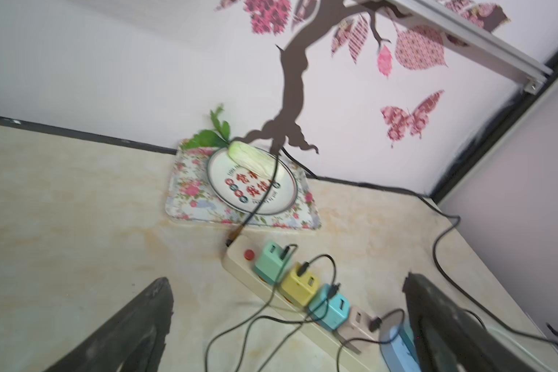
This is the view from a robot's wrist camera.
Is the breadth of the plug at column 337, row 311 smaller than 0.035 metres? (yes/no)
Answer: No
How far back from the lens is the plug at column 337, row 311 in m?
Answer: 0.302
